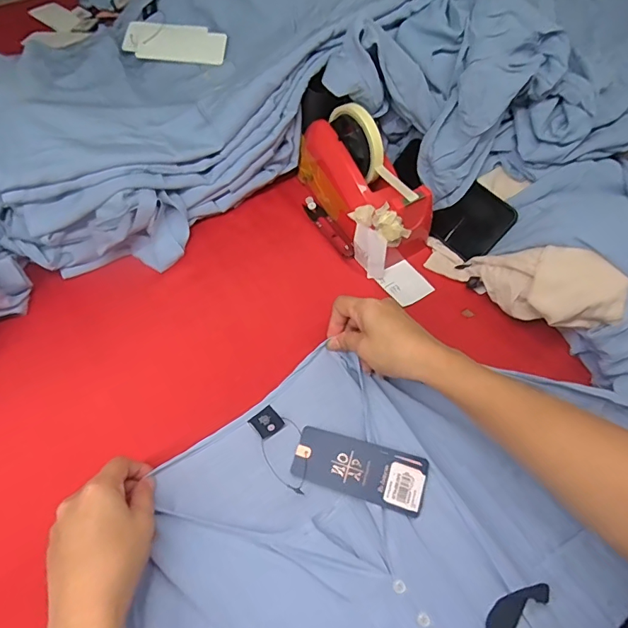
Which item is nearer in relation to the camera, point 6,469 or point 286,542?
point 286,542

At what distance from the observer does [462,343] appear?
508 mm

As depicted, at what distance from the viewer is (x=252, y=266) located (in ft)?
1.734

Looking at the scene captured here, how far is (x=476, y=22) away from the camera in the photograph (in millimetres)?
492

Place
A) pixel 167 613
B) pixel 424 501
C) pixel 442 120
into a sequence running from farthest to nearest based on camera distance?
pixel 442 120
pixel 424 501
pixel 167 613

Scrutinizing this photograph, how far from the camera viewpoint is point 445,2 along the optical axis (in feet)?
1.639

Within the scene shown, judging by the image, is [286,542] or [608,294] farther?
[608,294]

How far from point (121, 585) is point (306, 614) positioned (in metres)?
0.146

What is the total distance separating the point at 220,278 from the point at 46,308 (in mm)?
192

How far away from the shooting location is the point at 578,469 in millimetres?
326

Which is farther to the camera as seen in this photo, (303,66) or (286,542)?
(303,66)

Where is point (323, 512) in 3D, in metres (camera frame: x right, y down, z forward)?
(0.008, 0.172, 0.390)

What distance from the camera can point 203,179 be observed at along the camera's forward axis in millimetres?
533

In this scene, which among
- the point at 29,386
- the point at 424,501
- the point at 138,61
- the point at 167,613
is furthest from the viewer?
the point at 138,61

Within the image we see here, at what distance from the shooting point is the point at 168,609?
13.96 inches

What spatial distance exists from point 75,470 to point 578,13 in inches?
31.64

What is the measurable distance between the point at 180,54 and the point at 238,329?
40.6 centimetres

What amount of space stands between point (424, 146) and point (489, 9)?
0.501ft

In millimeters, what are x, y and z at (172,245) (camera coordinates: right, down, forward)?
(-167, -80, 527)

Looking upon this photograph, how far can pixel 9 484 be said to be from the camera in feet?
1.418

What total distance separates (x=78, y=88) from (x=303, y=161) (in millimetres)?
289

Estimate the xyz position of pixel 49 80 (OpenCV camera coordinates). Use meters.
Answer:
(-0.324, -0.285, 0.549)

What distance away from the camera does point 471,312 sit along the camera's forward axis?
1.698 ft
